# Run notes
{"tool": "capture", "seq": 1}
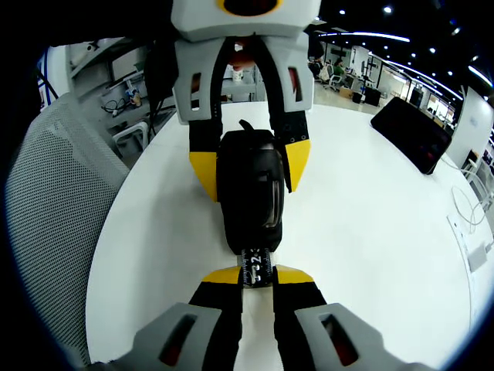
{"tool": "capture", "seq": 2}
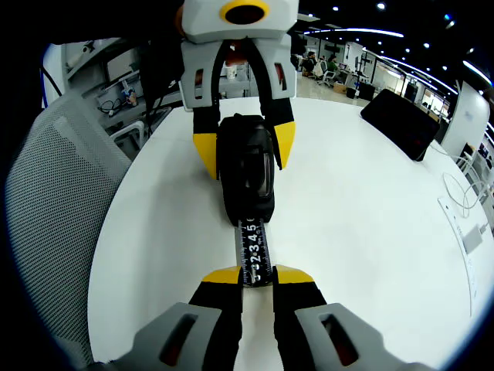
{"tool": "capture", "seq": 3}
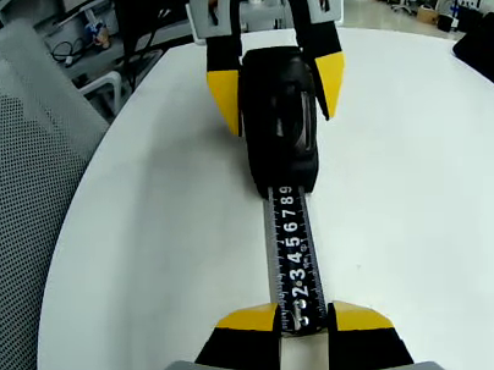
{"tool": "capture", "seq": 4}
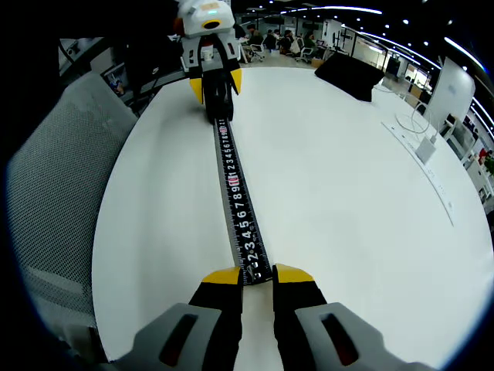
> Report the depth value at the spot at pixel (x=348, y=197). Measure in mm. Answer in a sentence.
Its depth is about 168 mm.
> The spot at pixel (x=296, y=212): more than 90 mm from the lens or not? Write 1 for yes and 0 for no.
1
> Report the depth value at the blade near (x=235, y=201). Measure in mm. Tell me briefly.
153 mm, roughly.
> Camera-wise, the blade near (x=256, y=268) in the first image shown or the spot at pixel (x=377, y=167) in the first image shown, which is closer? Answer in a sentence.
The blade near (x=256, y=268) in the first image shown is the nearer one.
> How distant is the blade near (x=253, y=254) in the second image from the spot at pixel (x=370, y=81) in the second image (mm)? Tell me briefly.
~5811 mm
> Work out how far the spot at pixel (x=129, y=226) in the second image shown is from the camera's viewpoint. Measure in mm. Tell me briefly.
Estimated at 150 mm.
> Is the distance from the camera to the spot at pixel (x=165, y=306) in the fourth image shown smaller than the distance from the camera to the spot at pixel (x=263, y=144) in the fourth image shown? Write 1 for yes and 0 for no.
1
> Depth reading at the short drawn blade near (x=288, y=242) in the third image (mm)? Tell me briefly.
About 141 mm.
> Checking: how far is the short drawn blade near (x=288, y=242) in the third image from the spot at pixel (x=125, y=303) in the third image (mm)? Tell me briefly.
Around 111 mm.
